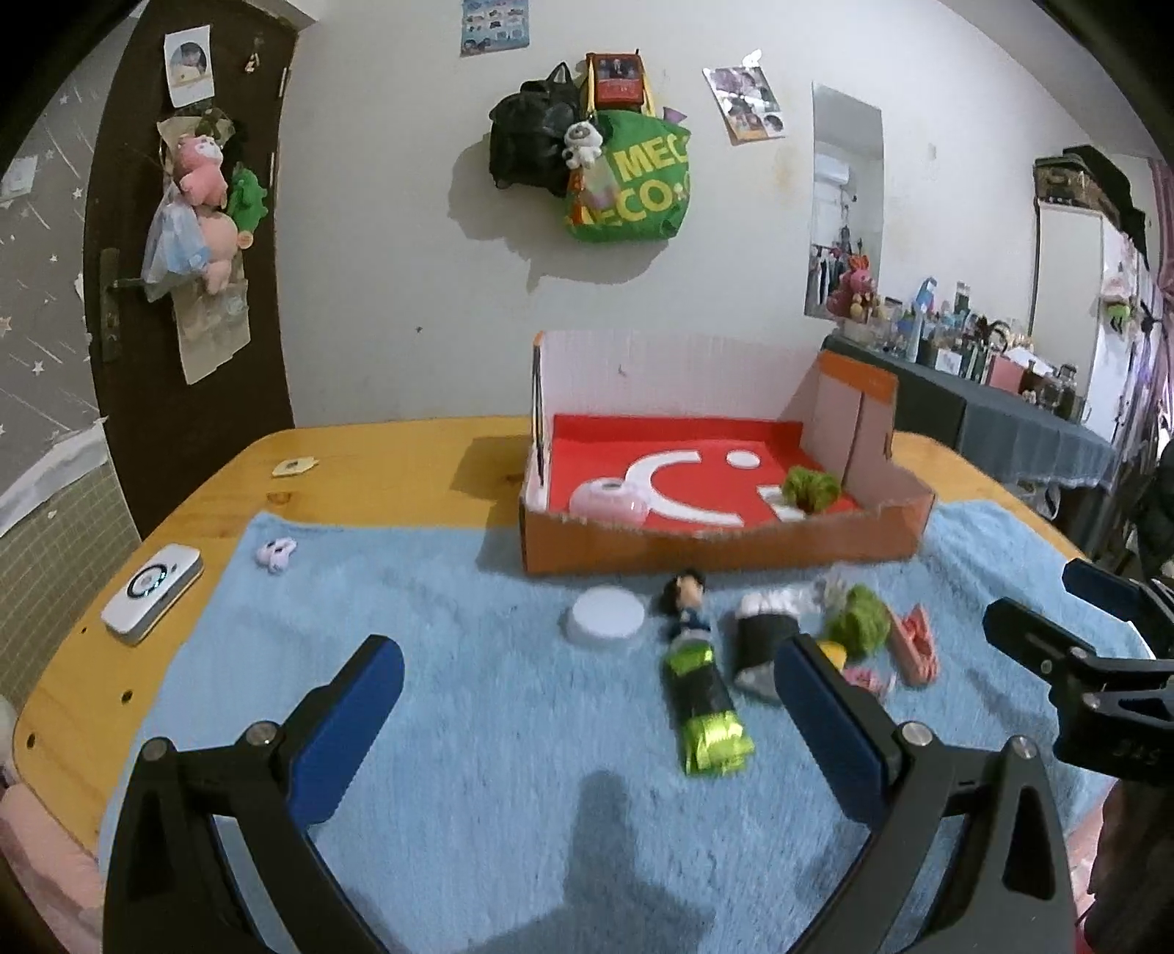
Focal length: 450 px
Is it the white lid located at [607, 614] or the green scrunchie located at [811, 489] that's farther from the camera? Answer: The green scrunchie.
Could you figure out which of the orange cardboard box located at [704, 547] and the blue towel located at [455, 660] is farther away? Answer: The orange cardboard box.
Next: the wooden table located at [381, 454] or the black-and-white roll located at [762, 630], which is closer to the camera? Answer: The black-and-white roll.
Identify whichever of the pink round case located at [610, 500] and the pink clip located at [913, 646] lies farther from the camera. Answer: The pink round case.
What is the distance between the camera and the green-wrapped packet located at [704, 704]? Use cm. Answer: About 16.8 centimetres.
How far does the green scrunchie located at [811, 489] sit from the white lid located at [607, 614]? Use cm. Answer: About 19.2 centimetres.
